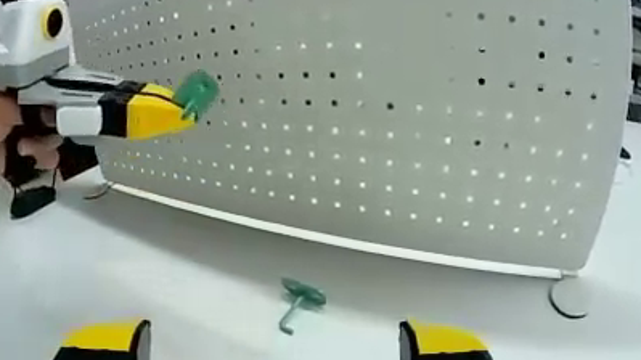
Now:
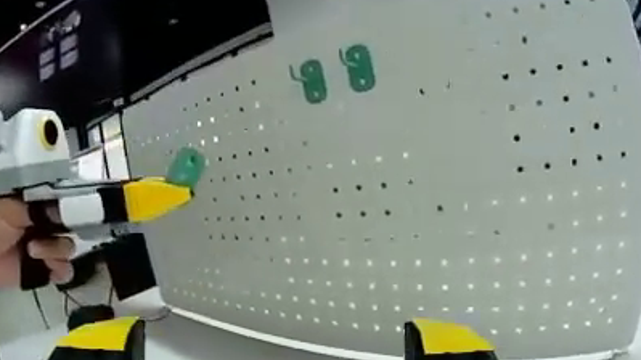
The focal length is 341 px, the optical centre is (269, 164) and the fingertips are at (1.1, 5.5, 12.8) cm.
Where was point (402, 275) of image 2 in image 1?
[345, 169]
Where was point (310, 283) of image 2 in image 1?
[251, 171]
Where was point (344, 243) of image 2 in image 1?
[286, 122]
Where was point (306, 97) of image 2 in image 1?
out of view
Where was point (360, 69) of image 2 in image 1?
out of view
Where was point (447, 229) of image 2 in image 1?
[396, 128]
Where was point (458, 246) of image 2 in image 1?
[407, 144]
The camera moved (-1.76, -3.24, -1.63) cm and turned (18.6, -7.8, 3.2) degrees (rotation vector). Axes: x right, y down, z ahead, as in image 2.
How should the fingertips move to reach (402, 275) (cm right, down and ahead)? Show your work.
In image 1: (345, 169)
Lens distortion: too large to triangulate
Estimated depth: about 30.3 cm
Right of the camera: about 13.1 cm
Down from the camera: about 10.9 cm
Offset = (right, down, depth) - fingertips = (13.1, 10.9, 30.3) - (1.1, 5.5, 12.8) = (12.0, 5.4, 17.5) cm
Between the fingers? no
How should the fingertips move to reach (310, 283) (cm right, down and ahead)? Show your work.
In image 1: (251, 171)
Lens distortion: too large to triangulate
Estimated depth: about 37.2 cm
Right of the camera: about 4.8 cm
Down from the camera: about 13.7 cm
Offset = (right, down, depth) - fingertips = (4.8, 13.7, 37.2) - (1.1, 5.5, 12.8) = (3.7, 8.2, 24.4) cm
Between the fingers? no
